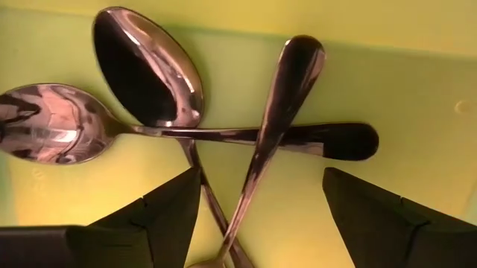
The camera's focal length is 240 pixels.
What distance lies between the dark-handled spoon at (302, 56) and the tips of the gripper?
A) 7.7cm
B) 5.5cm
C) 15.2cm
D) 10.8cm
B)
